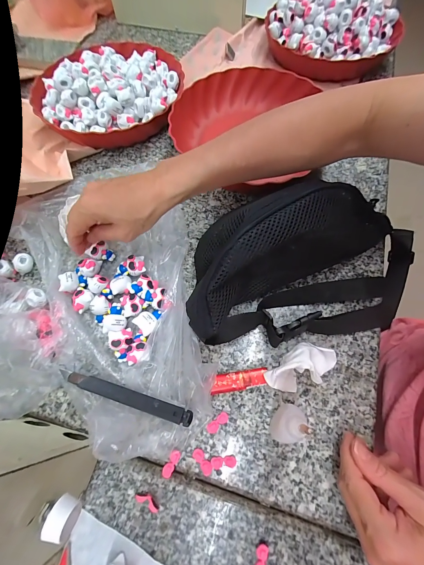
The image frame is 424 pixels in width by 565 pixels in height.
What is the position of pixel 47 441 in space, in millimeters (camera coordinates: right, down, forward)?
(-135, 131, 215)

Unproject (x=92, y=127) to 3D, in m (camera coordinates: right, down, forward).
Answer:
(-0.185, -0.239, 0.405)

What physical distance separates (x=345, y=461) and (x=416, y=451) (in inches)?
5.45

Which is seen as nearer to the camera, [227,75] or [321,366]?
[321,366]

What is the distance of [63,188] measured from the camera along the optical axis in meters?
0.37

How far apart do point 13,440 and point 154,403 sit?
113 mm

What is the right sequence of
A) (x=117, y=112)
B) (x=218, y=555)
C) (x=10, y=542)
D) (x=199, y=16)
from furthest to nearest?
1. (x=199, y=16)
2. (x=117, y=112)
3. (x=218, y=555)
4. (x=10, y=542)

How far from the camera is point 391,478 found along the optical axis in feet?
0.70

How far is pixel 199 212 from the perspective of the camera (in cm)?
38.2

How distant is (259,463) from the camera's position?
258mm

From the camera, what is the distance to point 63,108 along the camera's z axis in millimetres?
406

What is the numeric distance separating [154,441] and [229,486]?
0.08 meters

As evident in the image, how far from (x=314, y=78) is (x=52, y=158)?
48.5 cm

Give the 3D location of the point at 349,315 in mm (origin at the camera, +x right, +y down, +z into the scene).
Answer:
(156, 38, 297)

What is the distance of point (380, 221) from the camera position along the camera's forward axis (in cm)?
32.8

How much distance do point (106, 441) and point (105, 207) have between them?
217mm

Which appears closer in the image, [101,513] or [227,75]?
[101,513]

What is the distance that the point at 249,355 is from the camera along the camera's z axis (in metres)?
0.30

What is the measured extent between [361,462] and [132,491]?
20.9cm

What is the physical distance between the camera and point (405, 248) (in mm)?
369

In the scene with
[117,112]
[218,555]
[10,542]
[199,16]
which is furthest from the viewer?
[199,16]

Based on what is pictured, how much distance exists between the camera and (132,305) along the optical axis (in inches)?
12.03
